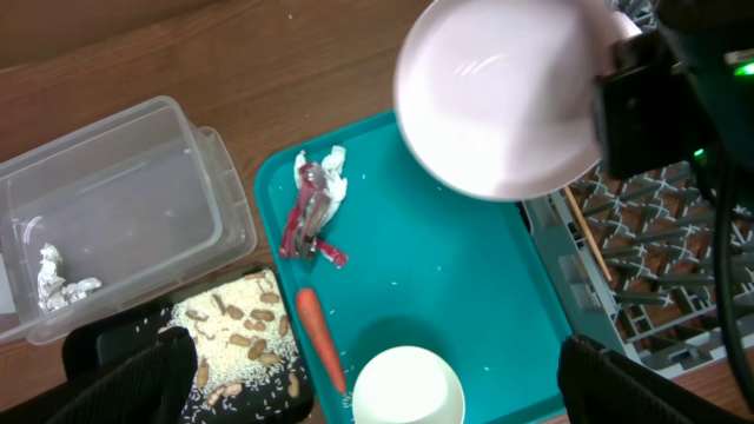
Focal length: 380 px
Question: Should the TCP slide left or right to align with the white bowl located at <407, 389>? Reply in plain English.
Answer: For alignment with the white bowl located at <407, 389>, the direction of travel is right.

Question: Checking: how far is the carrot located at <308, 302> from my camera right now in centimetres? Reply in plain English.
Answer: Along the camera's viewing axis, the carrot is 45.0 cm out.

Question: How far laterally do the gripper fingers have to travel to be aligned with the carrot in centimetres? Reply in plain English.
Answer: Centering the tool tip on the carrot calls for a sideways translation of 8.3 cm left.

Question: How much higher or lower than the tool line is the white bowl located at <407, 389>, as seen by the wrist camera in centimetres? Reply in plain English.
Answer: Aligning the fingers with the white bowl located at <407, 389>, as seen in the wrist camera, takes a vertical move of 28.4 cm down.

Question: would 10 cm of forward travel leave the gripper short of the white bowl located at <407, 389>
Return a boolean.
Answer: True

